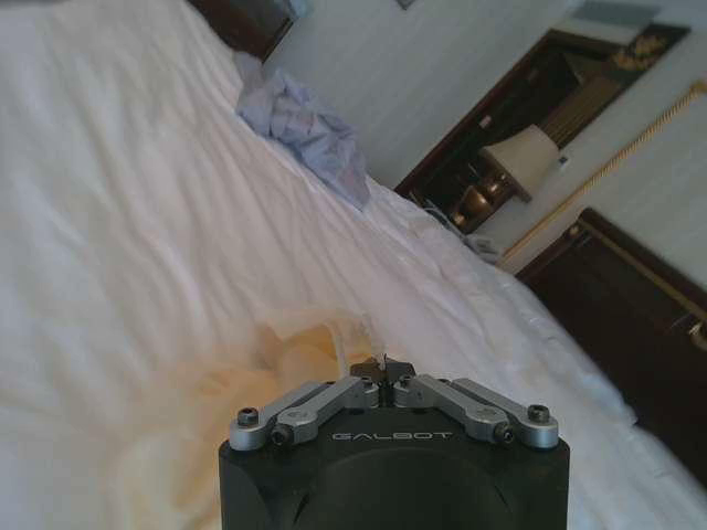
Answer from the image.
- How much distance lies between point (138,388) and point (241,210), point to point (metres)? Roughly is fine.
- 0.32 metres or so.
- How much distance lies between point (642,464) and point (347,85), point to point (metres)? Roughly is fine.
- 3.10 metres or so.
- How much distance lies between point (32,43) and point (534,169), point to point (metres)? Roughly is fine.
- 2.41 metres or so.
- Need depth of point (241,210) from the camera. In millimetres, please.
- The camera is 553 millimetres from point (241,210).
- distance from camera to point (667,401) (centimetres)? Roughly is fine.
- That's 163 centimetres.
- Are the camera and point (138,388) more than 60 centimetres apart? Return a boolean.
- False
